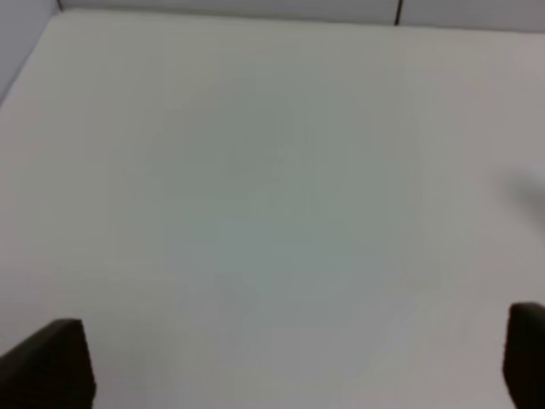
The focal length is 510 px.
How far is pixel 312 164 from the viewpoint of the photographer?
480 mm

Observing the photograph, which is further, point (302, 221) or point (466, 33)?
point (466, 33)

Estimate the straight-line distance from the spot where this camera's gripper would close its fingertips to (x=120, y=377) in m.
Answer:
0.27

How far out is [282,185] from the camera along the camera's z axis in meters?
0.46

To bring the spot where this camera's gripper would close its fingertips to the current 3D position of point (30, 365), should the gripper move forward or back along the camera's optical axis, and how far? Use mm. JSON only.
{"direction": "back", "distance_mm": 24}

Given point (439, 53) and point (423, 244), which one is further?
point (439, 53)

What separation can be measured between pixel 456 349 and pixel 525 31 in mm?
430

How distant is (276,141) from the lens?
0.50 metres

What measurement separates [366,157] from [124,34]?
1.051ft

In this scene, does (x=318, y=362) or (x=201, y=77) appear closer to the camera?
(x=318, y=362)

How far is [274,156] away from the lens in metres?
0.49

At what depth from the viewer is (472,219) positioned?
44.6 centimetres

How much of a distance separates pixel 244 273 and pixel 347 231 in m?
0.10

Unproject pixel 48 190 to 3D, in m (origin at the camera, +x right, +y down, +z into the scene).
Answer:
(-0.198, -0.015, 0.453)

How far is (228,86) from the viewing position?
547 millimetres

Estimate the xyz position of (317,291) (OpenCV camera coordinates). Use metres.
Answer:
(0.031, 0.065, 0.397)

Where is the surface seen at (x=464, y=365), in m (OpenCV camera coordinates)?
(0.131, 0.110, 0.365)

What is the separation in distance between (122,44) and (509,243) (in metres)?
0.45

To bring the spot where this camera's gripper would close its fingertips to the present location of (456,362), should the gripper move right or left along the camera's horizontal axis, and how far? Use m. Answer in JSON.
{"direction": "right", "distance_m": 0.122}

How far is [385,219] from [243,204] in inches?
4.82

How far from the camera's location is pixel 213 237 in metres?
0.43

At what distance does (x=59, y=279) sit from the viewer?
1.308 ft

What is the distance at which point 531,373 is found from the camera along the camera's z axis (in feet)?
0.36

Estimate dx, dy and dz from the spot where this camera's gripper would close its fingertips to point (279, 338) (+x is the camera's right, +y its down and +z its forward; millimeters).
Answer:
(-2, 64, 249)

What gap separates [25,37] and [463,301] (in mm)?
514
